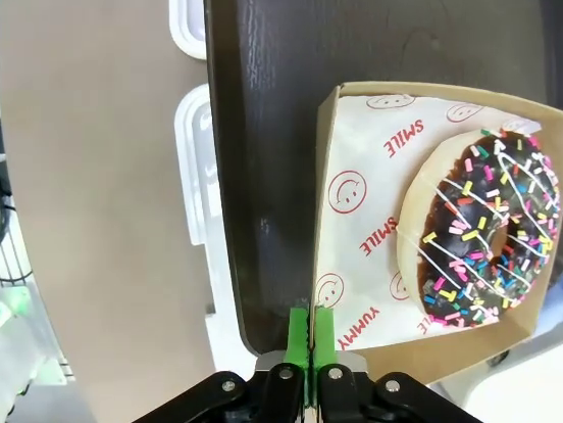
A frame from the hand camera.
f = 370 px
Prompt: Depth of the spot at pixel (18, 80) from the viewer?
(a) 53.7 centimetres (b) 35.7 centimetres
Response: (b) 35.7 centimetres

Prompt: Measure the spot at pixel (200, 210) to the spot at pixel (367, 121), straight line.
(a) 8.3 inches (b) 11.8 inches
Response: (b) 11.8 inches

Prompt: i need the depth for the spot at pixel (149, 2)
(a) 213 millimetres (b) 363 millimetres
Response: (b) 363 millimetres

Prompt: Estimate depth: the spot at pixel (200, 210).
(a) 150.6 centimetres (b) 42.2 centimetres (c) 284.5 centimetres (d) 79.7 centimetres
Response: (b) 42.2 centimetres

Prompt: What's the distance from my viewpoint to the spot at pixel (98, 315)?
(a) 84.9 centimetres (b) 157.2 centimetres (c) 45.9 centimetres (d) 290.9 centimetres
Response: (c) 45.9 centimetres

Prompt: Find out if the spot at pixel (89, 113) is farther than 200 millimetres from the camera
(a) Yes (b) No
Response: (a) Yes

